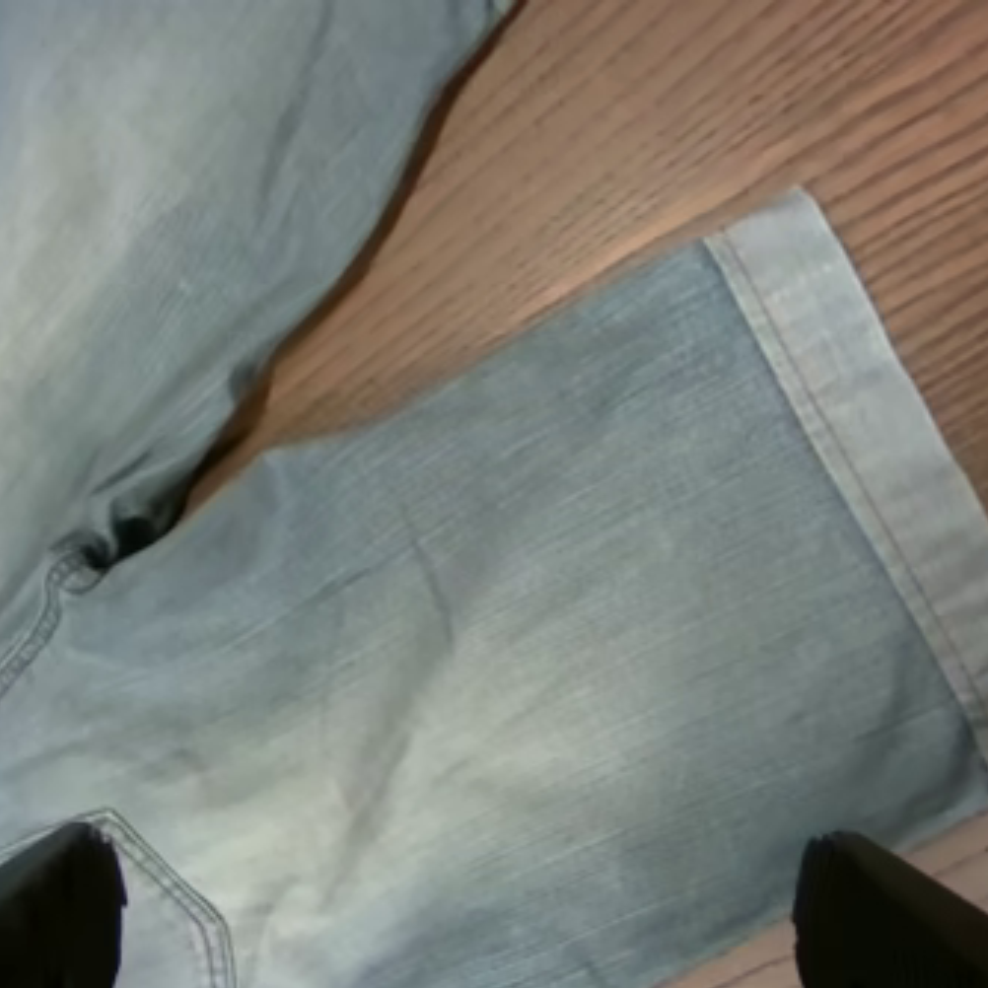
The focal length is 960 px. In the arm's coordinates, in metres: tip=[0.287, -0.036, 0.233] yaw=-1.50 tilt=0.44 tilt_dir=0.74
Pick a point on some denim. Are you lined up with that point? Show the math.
Denim: pixel (459, 708)
Where the gripper would land: (658, 572)
Error right in the picture ~ -0.071 m
Error up in the picture ~ -0.053 m
Picture right, in the arm's axes = (cos(yaw), sin(yaw)) = (cos(-1.50), sin(-1.50)) = (0.071, -0.997)
Picture up, in the arm's axes = (-sin(yaw), cos(yaw)) = (0.997, 0.071)
Move = error right * picture right + error up * picture up = -0.071 * (0.071, -0.997) + (-0.053) * (0.997, 0.071) = (-0.058, 0.067) m
Target = tip + move = (0.287, -0.036) + (-0.058, 0.067) = (0.229, 0.031) m
Length of the move = sqrt((-0.058)**2 + 0.067**2) = 0.089 m
Lined up (within 0.02 m)? 0.089 >= 0.02, so no
